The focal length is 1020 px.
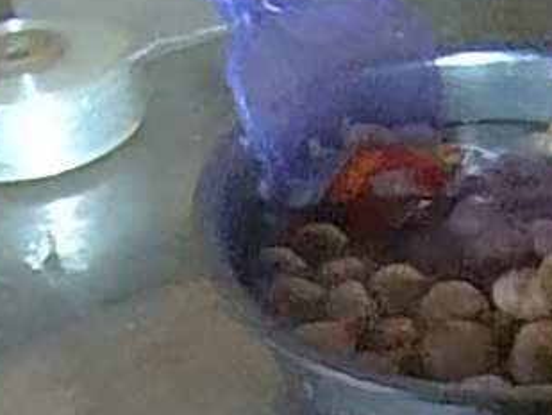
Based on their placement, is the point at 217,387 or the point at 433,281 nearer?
the point at 433,281

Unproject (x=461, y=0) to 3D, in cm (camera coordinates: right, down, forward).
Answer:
(27.4, -30.5, 147.3)

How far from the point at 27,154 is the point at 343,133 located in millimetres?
382

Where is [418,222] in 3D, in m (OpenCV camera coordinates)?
(0.111, 0.012, 0.787)

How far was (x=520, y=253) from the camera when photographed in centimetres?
76.3

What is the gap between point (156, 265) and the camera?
964 millimetres

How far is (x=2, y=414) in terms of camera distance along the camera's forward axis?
0.852 meters

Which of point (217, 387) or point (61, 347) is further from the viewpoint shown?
point (61, 347)

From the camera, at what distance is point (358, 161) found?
0.807m

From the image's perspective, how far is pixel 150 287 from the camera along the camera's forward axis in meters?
0.951

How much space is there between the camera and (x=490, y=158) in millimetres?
867

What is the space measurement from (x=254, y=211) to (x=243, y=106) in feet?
0.284

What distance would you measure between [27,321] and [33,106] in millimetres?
248

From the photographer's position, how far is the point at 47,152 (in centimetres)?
110.2

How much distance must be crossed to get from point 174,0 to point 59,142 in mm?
434

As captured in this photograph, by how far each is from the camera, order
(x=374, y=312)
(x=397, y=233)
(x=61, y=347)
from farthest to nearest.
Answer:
(x=61, y=347) → (x=397, y=233) → (x=374, y=312)

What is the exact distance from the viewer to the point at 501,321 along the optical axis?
0.670 m

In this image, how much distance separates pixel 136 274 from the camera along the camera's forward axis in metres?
0.965

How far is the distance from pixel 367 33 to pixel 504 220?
20.0 cm

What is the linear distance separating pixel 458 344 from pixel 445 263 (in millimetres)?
102

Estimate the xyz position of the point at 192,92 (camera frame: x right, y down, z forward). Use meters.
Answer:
(-0.120, -0.166, 1.479)

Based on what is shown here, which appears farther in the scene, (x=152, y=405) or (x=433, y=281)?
(x=152, y=405)

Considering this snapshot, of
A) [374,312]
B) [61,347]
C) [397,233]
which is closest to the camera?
[374,312]
